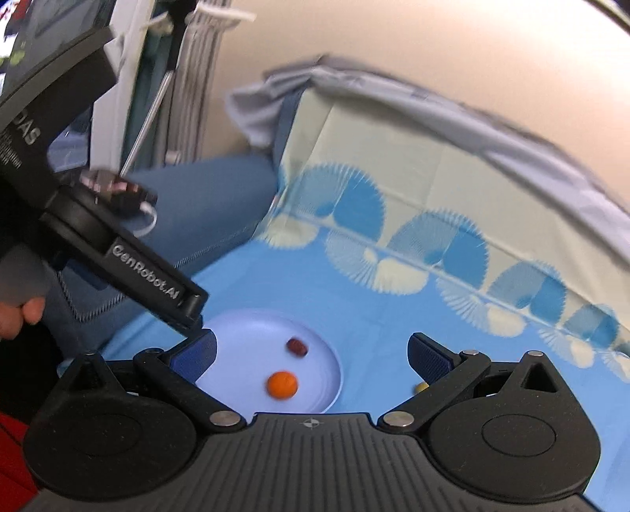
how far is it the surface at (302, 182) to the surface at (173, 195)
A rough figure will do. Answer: roughly 38 centimeters
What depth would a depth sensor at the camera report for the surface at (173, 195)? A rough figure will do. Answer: roughly 45 centimeters
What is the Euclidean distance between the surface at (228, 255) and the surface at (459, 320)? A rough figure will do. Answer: roughly 52 centimeters
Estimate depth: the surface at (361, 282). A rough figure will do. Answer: roughly 65 centimeters
